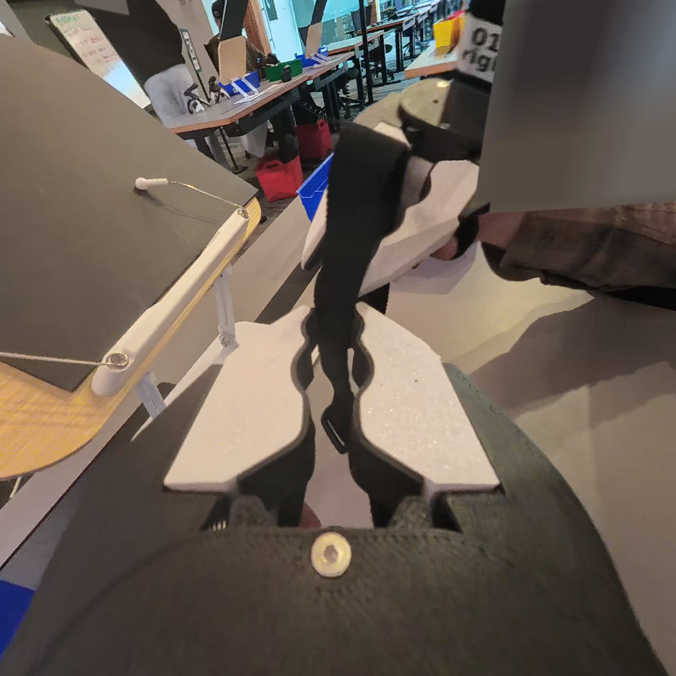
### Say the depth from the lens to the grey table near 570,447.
10.9in

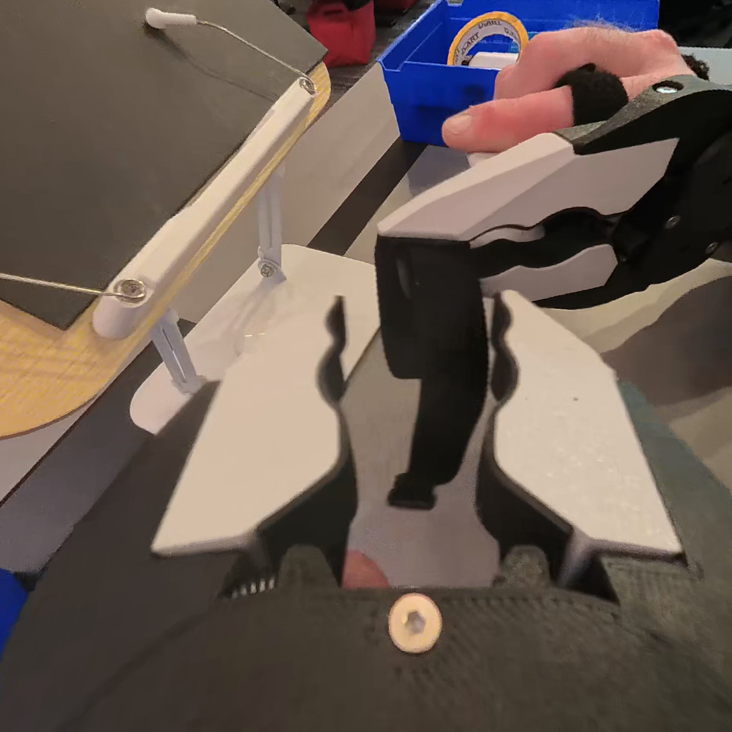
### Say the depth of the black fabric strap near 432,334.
5.1in

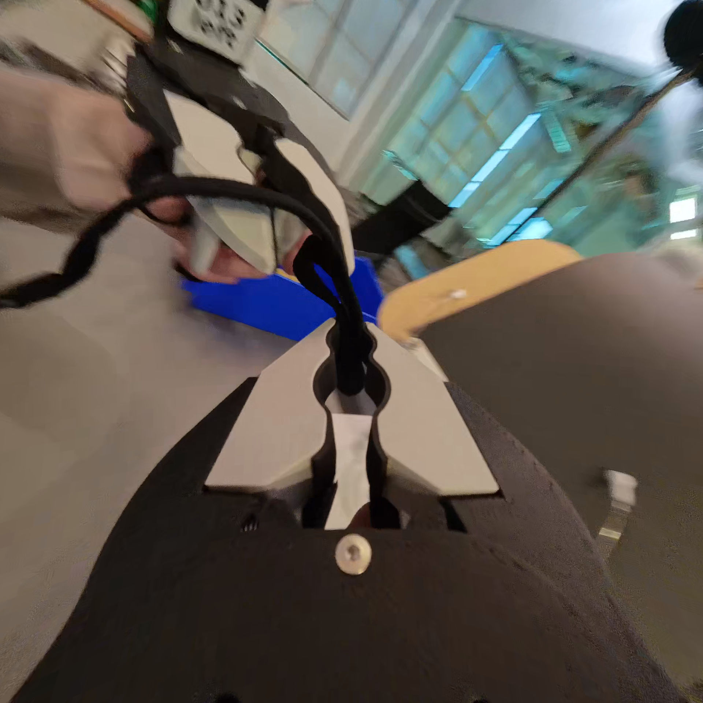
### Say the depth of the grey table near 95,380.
10.0in

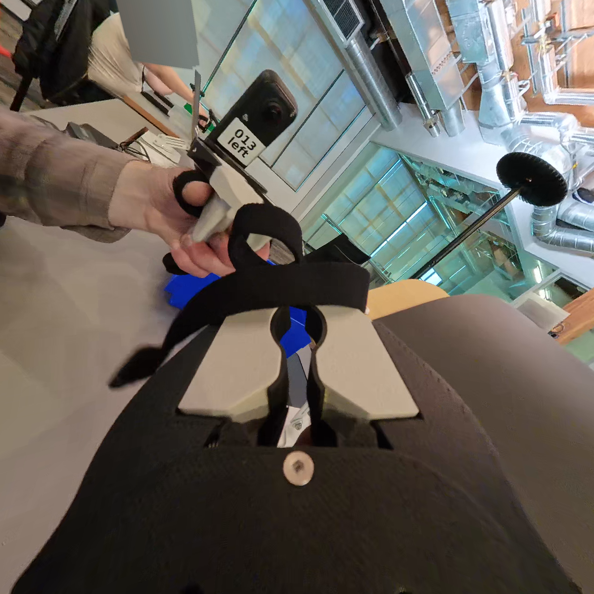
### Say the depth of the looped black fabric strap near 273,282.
3.9in

